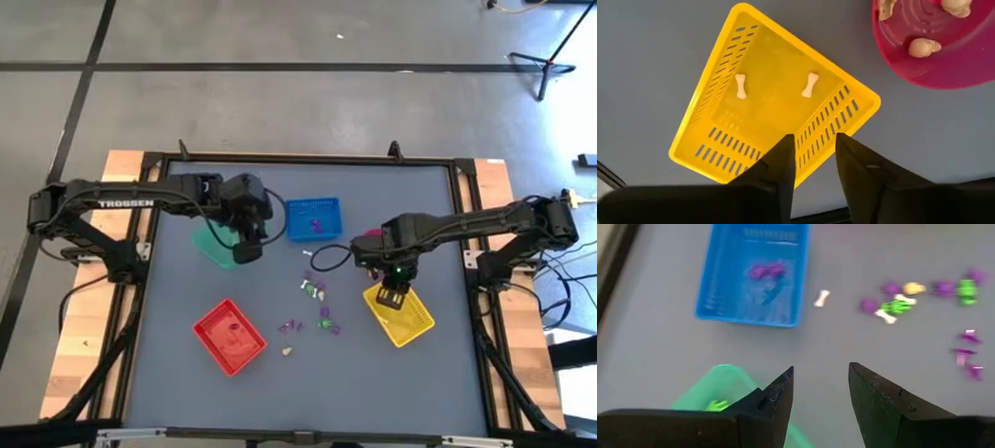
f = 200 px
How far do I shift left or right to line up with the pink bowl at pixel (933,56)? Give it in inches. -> It's 4.0 inches right.
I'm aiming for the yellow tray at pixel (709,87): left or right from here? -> Looks like left.
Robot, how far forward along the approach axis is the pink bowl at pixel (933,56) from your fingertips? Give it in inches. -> Approximately 3.0 inches.
